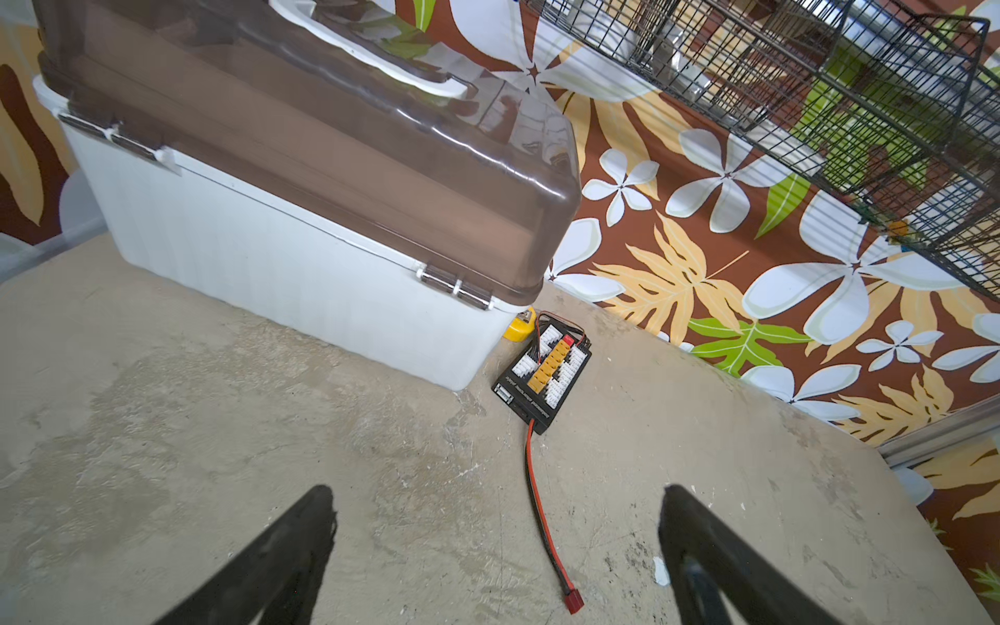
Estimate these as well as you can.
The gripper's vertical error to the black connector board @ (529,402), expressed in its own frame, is 151 millimeters down.
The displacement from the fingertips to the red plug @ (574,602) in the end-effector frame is 60 millimeters to the right, 214 millimeters down and 80 millimeters forward.
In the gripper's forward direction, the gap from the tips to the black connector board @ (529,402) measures 217 millimeters.
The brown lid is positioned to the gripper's left.
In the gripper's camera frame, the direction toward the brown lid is up.
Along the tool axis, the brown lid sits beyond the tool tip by 156 millimeters.
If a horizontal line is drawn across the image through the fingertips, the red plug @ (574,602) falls below it.
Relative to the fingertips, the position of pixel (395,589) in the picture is lower.
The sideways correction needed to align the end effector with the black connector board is 36 millimeters to the right.
